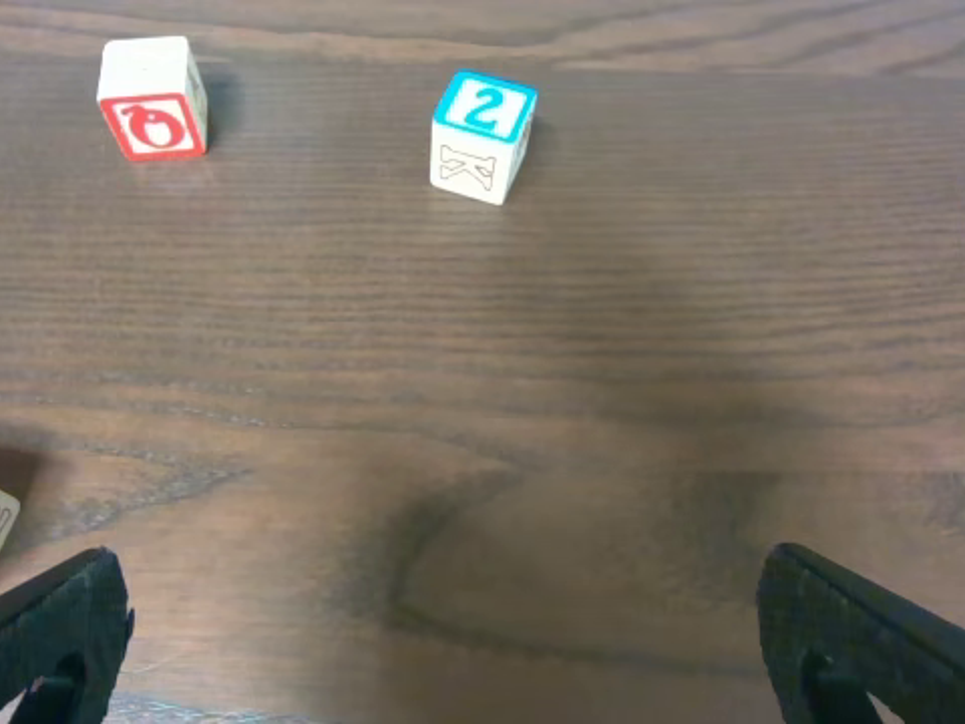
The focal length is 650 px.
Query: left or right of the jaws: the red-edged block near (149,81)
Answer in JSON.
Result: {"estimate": "left"}
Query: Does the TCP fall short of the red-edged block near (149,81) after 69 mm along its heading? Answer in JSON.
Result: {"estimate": true}
